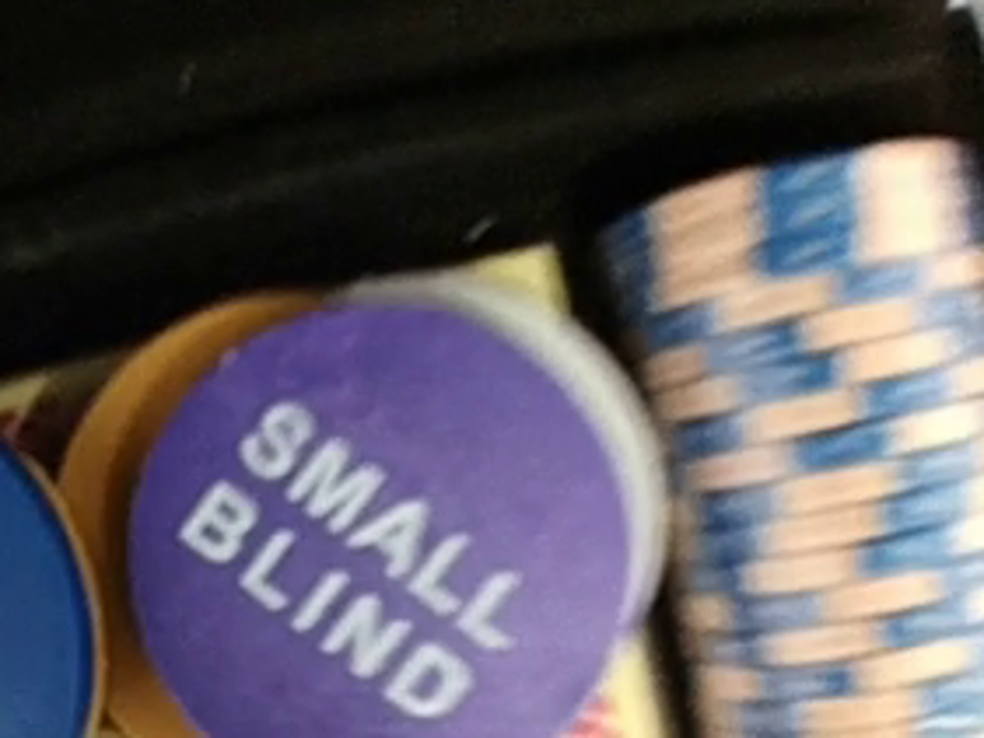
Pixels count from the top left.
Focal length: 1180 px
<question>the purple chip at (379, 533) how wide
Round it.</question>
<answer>5 cm</answer>
